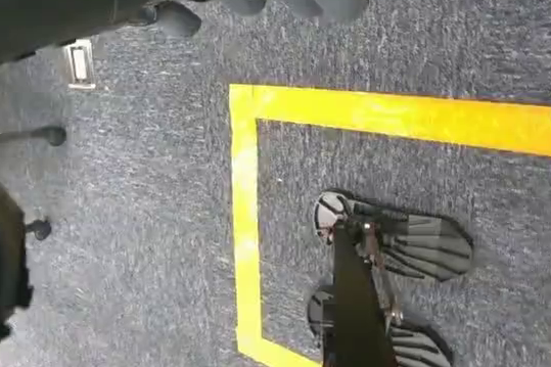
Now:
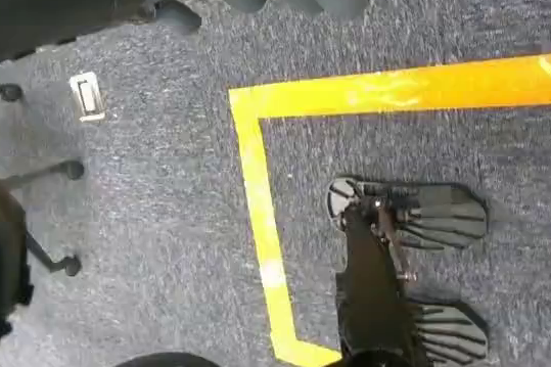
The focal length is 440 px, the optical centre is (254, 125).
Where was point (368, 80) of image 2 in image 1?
[376, 100]
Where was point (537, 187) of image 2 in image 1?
[526, 234]
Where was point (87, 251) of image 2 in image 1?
[59, 218]
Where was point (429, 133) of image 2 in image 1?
[429, 163]
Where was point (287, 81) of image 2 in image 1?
[292, 86]
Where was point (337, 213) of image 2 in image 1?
[323, 226]
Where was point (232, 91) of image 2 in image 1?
[233, 86]
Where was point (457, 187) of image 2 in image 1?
[447, 221]
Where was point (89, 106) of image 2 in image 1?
[80, 74]
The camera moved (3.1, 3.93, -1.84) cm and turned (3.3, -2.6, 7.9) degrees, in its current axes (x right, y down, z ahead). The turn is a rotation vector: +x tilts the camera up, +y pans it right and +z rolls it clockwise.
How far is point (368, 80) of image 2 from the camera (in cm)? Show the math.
In image 1: (376, 100)
Lens distortion: small
Without the rotation = (376, 100) rotated by (-3.3, 2.6, -7.9) degrees = (394, 107)
Parallax in y = 107 - 80 = 27 px
Pixels from centre = 107 - 125 = -18 px
Depth = (focal length · move down - pixels from centre · move ahead) / parallax = (440 · 3.93 - (-18) · (-1.84)) / 27 = (1729.2 - 33.12) / 27 = 1696.08 / 27 = 62.8 cm
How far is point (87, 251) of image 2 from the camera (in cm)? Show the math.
In image 1: (59, 218)
Lens distortion: small
Without the rotation = (59, 218) rotated by (-3.3, 2.6, -7.9) degrees = (96, 267)
Parallax in y = 267 - 251 = 16 px
Pixels from centre = 267 - 125 = 142 px
Depth = (focal length · move down - pixels from centre · move ahead) / parallax = (440 · 3.93 - 142 · (-1.84)) / 16 = (1729.2 - (-261.28)) / 16 = 1990.48 / 16 = 124.4 cm
